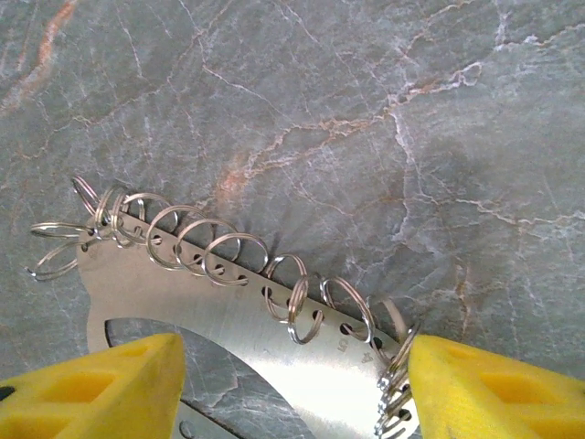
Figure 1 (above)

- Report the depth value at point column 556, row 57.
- 9.5cm or so.
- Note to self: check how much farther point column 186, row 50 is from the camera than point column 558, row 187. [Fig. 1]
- 3.8cm more distance.
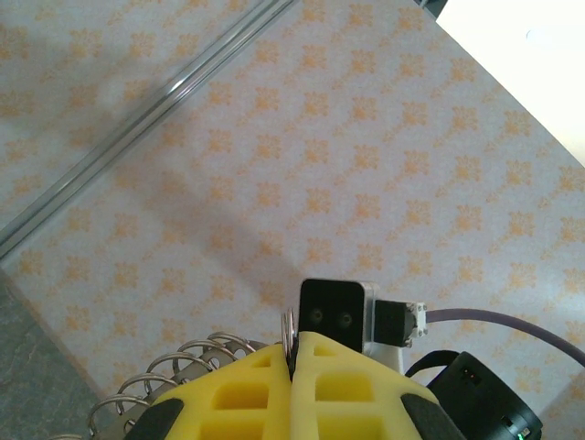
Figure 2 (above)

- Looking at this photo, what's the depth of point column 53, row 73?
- I'd estimate 48.6cm.
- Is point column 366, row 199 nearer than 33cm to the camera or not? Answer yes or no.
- No.
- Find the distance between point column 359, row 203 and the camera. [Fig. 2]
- 68.2cm.
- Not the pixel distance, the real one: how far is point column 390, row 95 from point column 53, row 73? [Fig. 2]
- approx 55.7cm
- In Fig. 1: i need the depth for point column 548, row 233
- Roughly 9.8cm from the viewpoint.
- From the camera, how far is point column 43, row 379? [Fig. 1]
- The camera is 6.7cm from point column 43, row 379.
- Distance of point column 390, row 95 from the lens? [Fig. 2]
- Approximately 69.0cm.
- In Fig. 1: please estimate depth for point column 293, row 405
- Maybe 12.7cm.
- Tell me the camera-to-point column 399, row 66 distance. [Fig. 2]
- It's 69.2cm away.
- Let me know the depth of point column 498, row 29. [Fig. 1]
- About 9.9cm.
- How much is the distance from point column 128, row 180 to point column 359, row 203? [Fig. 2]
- It comes to 45.0cm.
